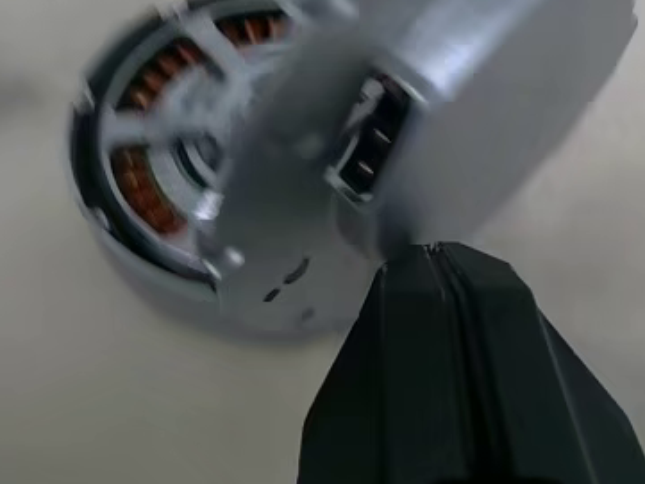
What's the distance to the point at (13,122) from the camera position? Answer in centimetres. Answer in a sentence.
The point at (13,122) is at a depth of 19.4 cm.
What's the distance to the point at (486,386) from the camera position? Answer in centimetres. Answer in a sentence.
The point at (486,386) is at a depth of 6.5 cm.
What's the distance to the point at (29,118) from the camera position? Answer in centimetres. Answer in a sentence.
The point at (29,118) is at a depth of 19.5 cm.
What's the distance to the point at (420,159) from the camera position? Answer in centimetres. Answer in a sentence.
The point at (420,159) is at a depth of 8.7 cm.
